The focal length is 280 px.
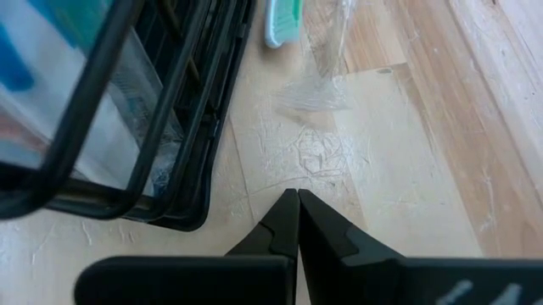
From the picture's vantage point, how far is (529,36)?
0.134 metres

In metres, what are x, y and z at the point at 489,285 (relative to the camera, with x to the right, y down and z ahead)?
(0.028, 0.017, 0.035)

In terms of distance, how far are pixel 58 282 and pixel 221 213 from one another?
61 mm

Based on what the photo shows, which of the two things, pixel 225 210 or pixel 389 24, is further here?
pixel 389 24

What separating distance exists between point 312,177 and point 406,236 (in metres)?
0.044

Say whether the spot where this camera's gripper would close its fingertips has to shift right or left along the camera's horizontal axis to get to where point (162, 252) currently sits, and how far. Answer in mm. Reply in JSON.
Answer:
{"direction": "left", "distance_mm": 51}

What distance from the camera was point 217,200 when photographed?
107 mm

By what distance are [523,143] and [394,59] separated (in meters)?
0.068

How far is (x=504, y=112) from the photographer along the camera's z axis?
0.406 feet

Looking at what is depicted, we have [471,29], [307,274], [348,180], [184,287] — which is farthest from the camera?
[471,29]

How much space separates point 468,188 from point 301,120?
0.076m

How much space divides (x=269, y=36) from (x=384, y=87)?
56 mm

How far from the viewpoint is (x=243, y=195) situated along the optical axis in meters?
0.108

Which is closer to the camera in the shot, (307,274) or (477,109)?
(307,274)

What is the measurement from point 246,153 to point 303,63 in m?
0.048

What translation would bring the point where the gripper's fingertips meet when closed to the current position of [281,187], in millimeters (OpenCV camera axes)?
(-7, -5, 1)

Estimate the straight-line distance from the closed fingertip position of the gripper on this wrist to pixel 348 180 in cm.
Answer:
2.2

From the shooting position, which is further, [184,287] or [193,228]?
[193,228]

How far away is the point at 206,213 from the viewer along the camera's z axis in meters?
0.103

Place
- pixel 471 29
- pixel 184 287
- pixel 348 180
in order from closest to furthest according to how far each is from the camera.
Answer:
pixel 184 287
pixel 348 180
pixel 471 29

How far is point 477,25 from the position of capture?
13.4 centimetres

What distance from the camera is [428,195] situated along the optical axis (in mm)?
113

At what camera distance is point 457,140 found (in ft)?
0.391

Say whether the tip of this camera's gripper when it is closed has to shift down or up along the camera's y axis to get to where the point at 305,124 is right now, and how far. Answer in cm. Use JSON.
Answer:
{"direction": "up", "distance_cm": 3.0}

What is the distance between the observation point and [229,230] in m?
0.105

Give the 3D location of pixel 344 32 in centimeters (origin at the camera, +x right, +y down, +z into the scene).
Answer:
(3.4, -5.7, 12.8)

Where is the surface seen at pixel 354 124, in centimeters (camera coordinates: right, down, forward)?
(3.6, -1.3, 11.8)
